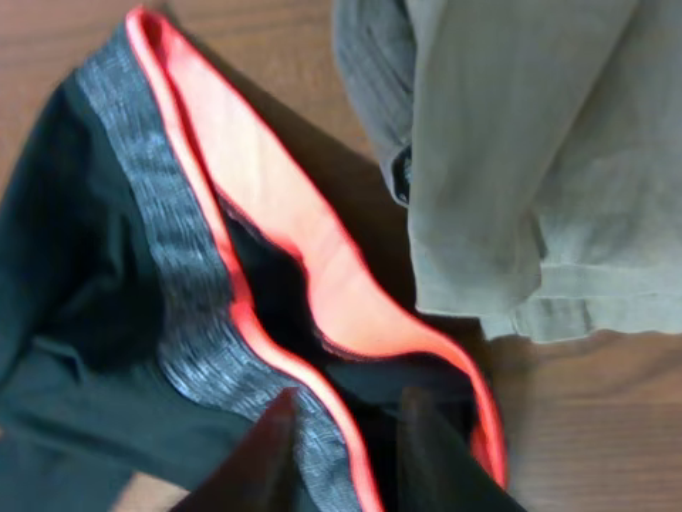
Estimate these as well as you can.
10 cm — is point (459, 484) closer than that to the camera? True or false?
True

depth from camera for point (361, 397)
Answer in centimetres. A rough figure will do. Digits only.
21

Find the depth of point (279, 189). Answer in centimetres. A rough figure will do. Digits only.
22

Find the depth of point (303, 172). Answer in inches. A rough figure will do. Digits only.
9

